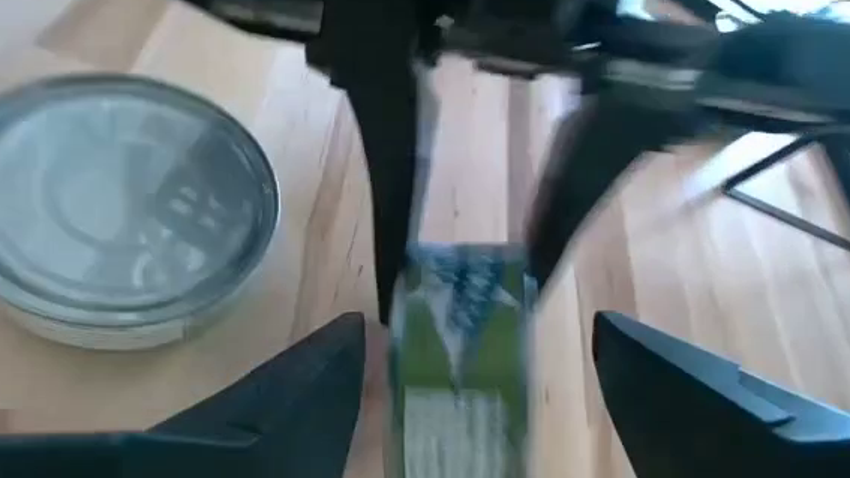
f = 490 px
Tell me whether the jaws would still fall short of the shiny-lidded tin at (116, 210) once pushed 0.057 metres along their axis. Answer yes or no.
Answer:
No
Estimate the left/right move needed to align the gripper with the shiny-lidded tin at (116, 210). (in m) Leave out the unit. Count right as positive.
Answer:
-0.105
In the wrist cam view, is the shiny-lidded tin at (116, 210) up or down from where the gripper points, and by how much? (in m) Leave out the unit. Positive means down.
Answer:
-0.017
